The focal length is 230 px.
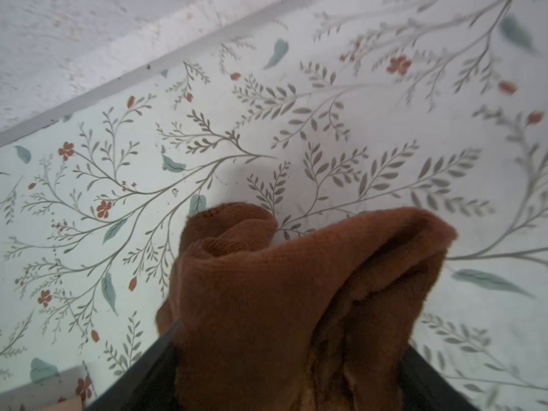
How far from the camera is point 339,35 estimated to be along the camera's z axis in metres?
0.173

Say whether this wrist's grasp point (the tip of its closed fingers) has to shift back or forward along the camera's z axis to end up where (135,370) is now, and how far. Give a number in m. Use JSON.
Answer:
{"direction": "back", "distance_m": 0.027}

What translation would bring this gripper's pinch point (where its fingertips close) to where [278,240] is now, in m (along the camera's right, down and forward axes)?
(0.000, -0.026, 0.069)

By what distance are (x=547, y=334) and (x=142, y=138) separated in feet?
0.997

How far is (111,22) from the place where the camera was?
211 mm

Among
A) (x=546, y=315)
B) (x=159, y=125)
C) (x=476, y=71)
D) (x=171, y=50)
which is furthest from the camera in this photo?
(x=171, y=50)

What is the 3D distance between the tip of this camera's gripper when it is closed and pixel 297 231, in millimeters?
75

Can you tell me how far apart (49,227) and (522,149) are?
374 millimetres

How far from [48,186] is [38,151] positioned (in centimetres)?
3.9

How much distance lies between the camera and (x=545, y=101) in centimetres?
13.3

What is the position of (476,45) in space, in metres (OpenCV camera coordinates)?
(0.136, -0.100, 0.147)

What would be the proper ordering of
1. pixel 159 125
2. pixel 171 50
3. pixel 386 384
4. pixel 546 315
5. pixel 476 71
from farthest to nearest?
1. pixel 171 50
2. pixel 159 125
3. pixel 476 71
4. pixel 546 315
5. pixel 386 384

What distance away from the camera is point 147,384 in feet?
0.217

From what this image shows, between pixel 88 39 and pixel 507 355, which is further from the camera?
pixel 88 39

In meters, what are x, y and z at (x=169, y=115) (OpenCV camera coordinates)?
(-0.092, -0.074, 0.204)

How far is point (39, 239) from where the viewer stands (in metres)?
0.223

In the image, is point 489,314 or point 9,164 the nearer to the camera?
point 489,314

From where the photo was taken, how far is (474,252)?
0.133 m

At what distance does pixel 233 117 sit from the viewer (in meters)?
0.188

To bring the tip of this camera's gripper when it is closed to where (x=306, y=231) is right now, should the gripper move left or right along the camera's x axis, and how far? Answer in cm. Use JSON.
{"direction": "right", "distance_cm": 1.9}

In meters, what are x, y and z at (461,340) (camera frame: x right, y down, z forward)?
(0.108, 0.073, 0.130)

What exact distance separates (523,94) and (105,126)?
326mm

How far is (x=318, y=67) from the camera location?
17.4 cm

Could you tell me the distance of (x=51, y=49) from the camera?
8.74 inches

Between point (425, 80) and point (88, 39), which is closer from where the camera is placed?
point (425, 80)

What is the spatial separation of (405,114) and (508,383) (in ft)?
0.512

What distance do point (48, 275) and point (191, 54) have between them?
0.226 meters
